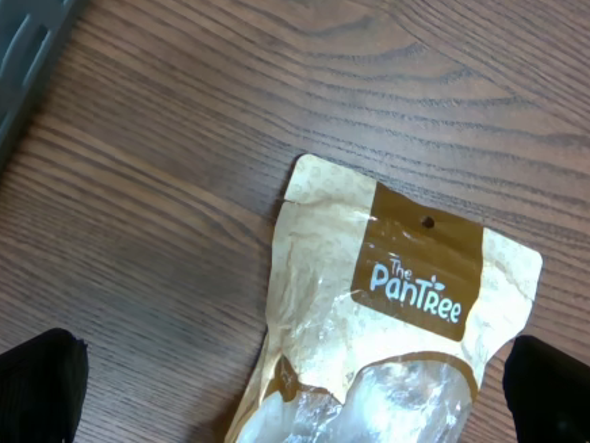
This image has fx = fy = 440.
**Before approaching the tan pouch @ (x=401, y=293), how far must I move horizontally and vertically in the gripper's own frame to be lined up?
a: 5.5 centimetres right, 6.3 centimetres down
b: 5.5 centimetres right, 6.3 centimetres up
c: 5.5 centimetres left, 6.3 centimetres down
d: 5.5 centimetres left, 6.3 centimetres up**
a

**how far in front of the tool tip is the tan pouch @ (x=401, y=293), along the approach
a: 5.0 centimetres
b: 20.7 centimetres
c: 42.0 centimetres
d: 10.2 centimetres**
d

